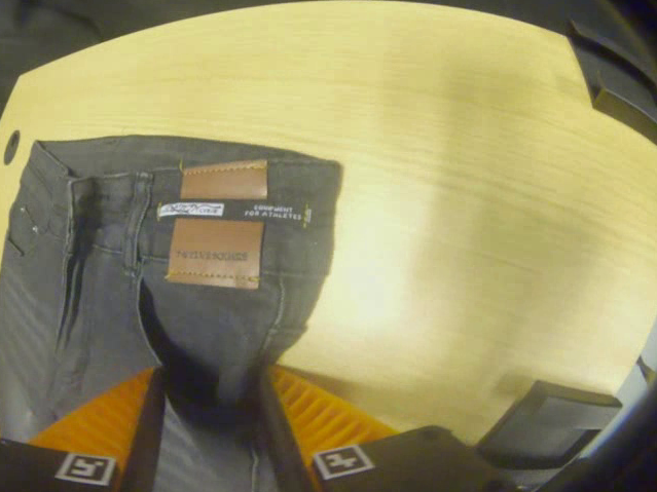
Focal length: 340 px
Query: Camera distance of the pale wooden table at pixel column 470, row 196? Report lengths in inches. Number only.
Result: 6.6
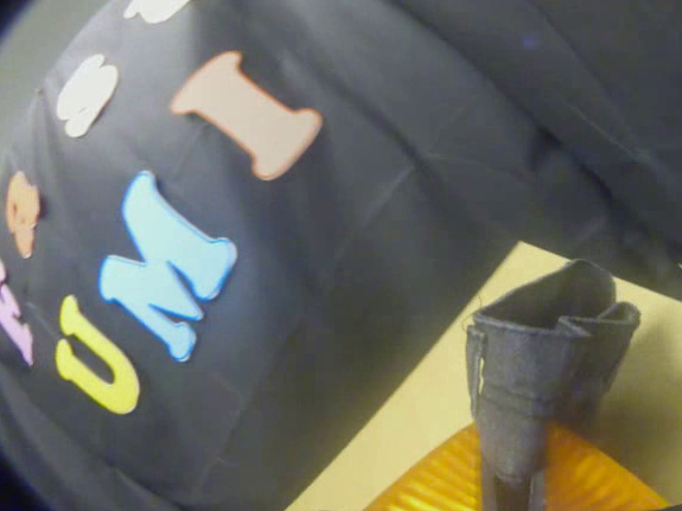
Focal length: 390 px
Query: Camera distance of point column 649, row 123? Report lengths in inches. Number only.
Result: 14.9
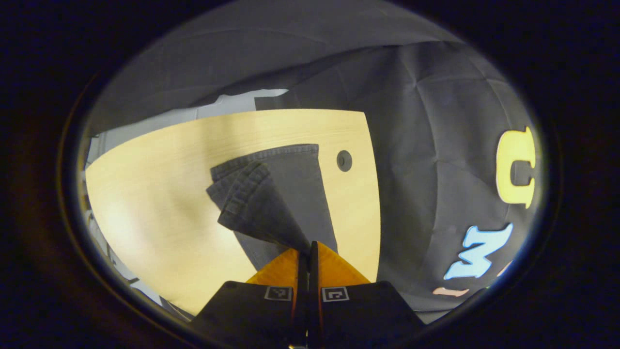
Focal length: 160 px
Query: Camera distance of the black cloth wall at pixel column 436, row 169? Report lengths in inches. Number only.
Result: 19.2
